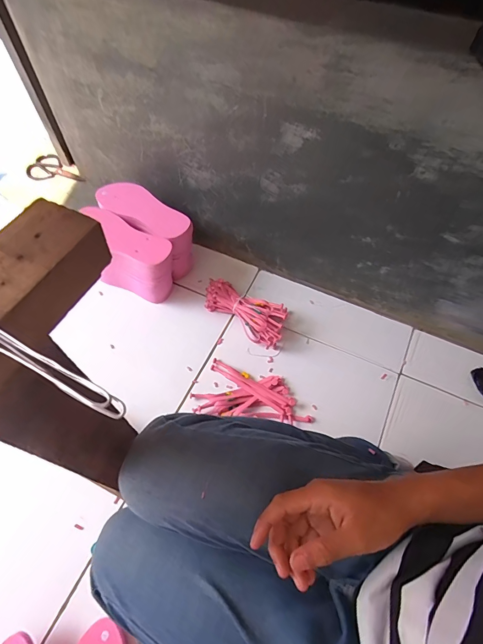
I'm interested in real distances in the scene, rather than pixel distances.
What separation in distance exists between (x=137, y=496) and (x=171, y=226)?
56.0cm

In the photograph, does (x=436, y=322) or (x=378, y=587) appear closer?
(x=378, y=587)

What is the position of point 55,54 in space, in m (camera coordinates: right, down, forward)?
(-0.362, -0.519, 0.695)

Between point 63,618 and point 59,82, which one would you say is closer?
point 63,618

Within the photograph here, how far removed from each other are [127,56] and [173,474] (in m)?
0.694

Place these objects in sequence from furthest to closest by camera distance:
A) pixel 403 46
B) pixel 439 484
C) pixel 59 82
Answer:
pixel 59 82
pixel 403 46
pixel 439 484

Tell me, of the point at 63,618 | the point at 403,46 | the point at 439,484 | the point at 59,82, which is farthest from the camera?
the point at 59,82

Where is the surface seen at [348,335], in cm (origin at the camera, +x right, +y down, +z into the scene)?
(24.5, 3.0, 82.1)

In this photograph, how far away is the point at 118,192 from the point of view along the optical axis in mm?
822

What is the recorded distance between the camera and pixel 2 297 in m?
0.212

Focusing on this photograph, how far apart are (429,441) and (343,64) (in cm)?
66.9

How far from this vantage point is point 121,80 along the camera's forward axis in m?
0.680

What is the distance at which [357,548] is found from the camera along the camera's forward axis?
306 millimetres

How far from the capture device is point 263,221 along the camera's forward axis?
2.627ft

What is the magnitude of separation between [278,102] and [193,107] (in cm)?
17.2

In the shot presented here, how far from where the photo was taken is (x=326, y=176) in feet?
2.090

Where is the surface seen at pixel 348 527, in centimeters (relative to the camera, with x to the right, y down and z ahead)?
(9.4, 18.1, 31.4)

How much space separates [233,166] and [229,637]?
28.77 inches

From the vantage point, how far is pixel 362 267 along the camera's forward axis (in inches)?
30.16

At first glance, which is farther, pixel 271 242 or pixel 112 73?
pixel 271 242

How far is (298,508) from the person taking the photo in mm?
324

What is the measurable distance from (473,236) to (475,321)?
0.211 m

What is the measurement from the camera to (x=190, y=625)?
390mm
